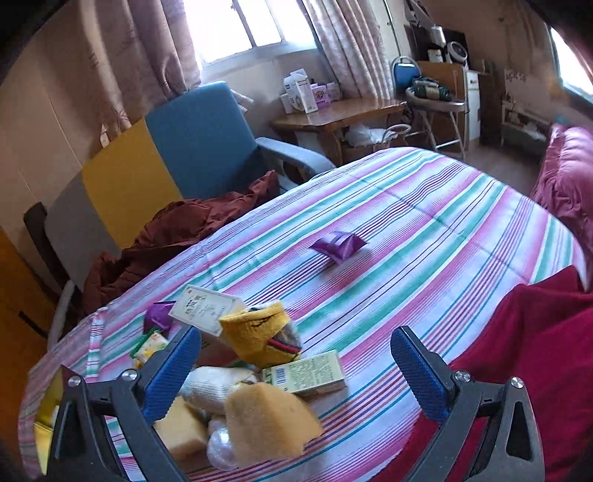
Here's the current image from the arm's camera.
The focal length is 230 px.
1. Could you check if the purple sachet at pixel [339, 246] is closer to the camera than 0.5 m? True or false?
True
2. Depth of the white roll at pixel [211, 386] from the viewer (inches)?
6.9 in
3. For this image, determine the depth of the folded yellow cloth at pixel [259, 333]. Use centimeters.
19.9 cm
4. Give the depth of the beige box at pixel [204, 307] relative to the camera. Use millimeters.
245 mm
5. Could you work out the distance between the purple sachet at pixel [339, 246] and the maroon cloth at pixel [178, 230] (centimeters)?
41.5 cm
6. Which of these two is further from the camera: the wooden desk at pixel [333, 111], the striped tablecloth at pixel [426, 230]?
The wooden desk
